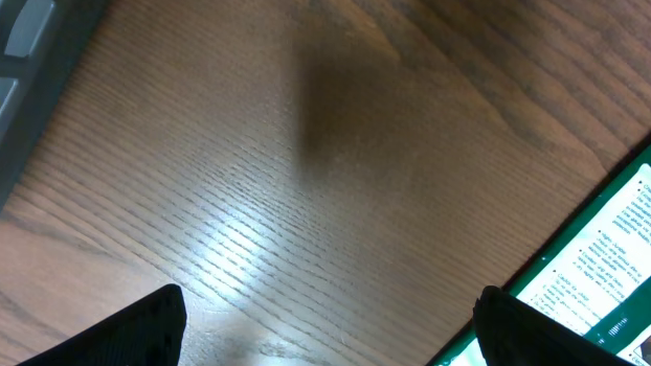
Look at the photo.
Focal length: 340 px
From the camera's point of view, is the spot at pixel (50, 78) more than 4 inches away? Yes.
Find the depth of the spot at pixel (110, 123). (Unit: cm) About 18.8 centimeters.
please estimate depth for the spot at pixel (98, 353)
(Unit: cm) About 6.2 centimeters.
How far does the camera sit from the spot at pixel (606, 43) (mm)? About 184 millimeters.
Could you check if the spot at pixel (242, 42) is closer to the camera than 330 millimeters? Yes.
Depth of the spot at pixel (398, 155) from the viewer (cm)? About 19.2 centimeters.
